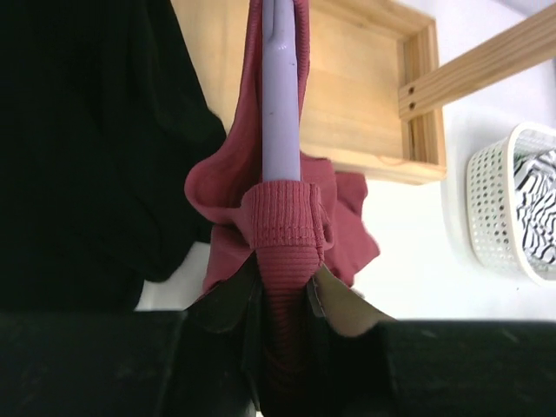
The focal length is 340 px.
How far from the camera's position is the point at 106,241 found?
0.900ft

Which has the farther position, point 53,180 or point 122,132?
point 122,132

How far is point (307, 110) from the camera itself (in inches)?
16.46

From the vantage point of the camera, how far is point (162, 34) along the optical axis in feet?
0.795

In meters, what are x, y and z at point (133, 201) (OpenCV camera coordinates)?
(-0.123, -0.006, 0.278)

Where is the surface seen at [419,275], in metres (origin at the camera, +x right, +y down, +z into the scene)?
(0.192, 0.094, 0.475)

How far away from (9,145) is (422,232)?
47.1cm

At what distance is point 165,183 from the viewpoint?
0.952ft

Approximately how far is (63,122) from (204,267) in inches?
7.36

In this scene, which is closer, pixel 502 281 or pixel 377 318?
pixel 377 318

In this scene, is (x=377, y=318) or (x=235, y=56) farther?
(x=235, y=56)

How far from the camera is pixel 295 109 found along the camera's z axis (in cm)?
11.4

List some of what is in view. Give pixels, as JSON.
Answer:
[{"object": "lavender hanger", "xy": [280, 104]}]

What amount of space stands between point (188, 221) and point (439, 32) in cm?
54.1

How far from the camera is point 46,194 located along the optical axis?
8.68 inches

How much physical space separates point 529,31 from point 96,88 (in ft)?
1.327

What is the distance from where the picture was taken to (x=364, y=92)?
1.528 feet

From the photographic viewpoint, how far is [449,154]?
541 millimetres
